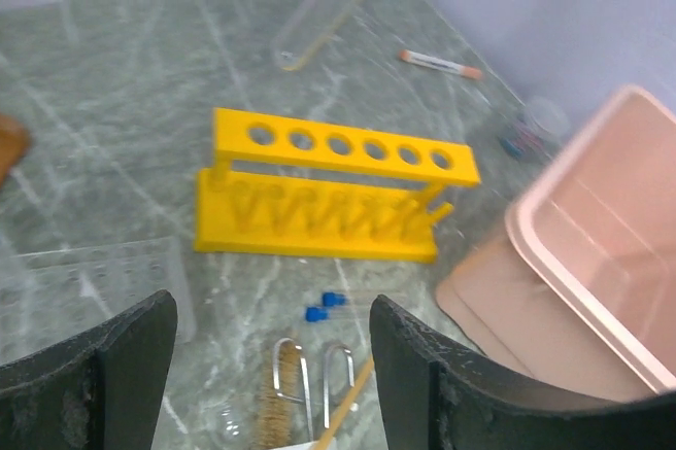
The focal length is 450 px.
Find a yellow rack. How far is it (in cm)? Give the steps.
Position in the image: (265, 213)
Opposite edges: (198, 179), (441, 191)
Apparent span = sqrt((441 - 198)^2 + (191 - 179)^2) = 243 px
Real span: about 21.5 cm
Depth = focal length * real span / apparent span = 450 * 21.5 / 243 = 39.8 cm
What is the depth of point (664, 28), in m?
0.52
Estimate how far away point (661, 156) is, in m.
0.45
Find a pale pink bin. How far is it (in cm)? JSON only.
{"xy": [587, 293], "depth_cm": 28.9}
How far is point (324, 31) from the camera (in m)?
0.55
